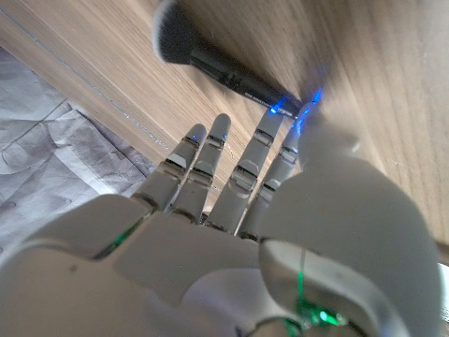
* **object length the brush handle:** 8cm
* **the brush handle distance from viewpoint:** 14cm
